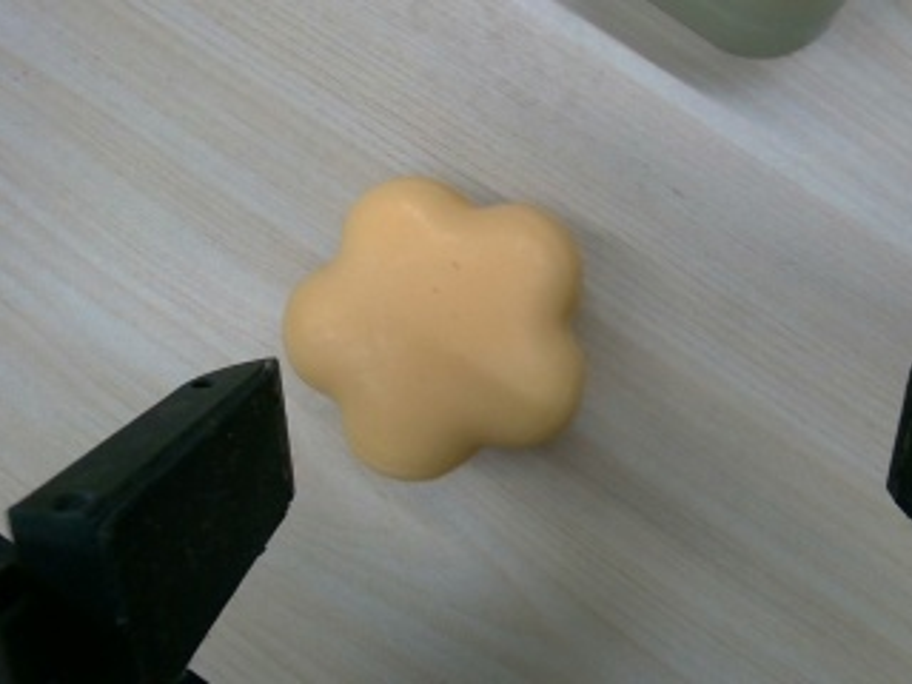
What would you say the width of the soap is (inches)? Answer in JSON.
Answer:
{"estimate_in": 2.4}
